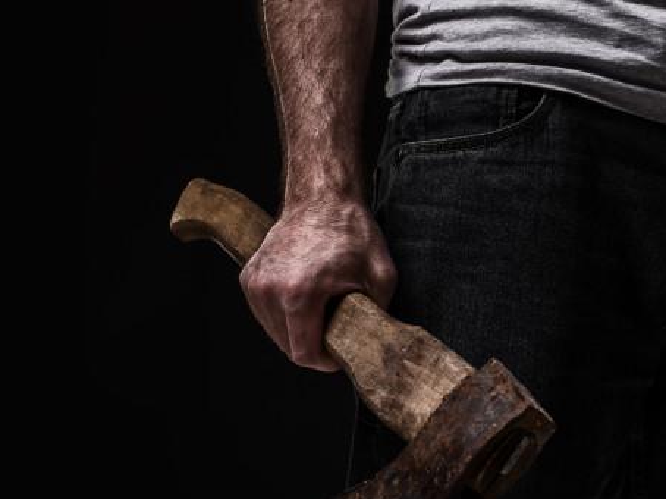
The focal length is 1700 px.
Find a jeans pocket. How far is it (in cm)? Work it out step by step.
Location: (465, 116)
Edge pixels: (392, 129), (555, 102)
Size in the image = √((555 - 392)² + (129 - 102)²) = 165 px
True size ≈ 14.5 cm
Depth = focal length · true size / size in the image = 1700 · 14.5 / 165 = 149.4 cm
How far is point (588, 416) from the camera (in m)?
1.510
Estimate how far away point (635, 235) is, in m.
1.534
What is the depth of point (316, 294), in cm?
142.0
